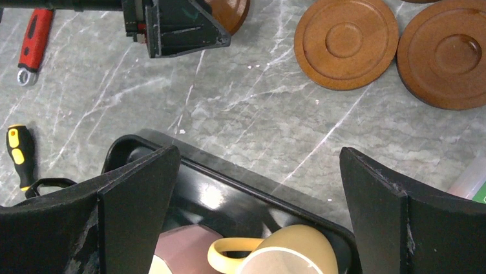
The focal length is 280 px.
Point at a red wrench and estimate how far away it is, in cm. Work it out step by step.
Pixel: (32, 41)
Edge pixels: (22, 44), (44, 50)
Size in pixels = sqrt((44 - 22)**2 + (50 - 44)**2) = 23 px
Real size ~ 3.5 cm
Depth = focal length * real size / size in pixels = 280 * 3.5 / 23 = 42.6 cm
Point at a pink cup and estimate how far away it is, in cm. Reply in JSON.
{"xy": [185, 245], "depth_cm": 26.6}
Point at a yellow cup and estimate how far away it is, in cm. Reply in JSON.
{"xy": [302, 245], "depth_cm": 22.4}
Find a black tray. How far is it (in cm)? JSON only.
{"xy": [205, 177], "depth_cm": 35.1}
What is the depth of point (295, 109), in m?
0.32
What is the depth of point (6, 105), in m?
0.47
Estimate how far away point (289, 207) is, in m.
0.29
